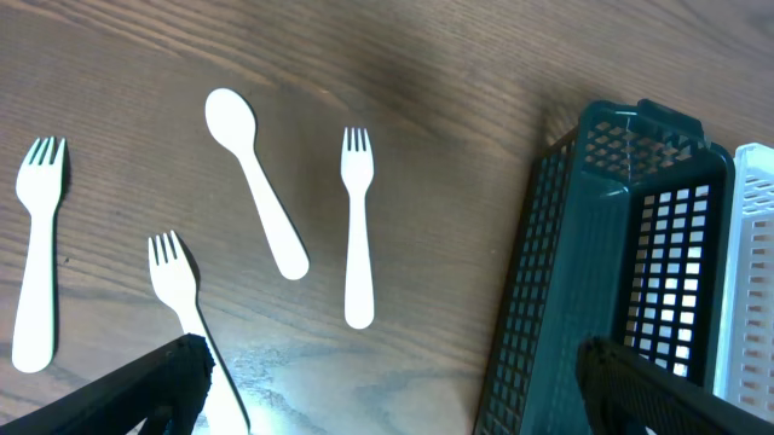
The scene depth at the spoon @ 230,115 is 31cm.
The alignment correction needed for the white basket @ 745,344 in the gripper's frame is 32cm right and 18cm down.
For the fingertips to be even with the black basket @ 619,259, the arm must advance 23cm.
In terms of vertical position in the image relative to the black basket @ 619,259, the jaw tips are further down.
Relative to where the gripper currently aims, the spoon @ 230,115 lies 13cm left and 1cm up.
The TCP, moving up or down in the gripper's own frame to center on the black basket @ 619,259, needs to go 11cm down.
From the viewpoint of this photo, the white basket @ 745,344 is 35cm away.
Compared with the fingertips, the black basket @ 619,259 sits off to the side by 21cm right.
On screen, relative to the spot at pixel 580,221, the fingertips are lower.
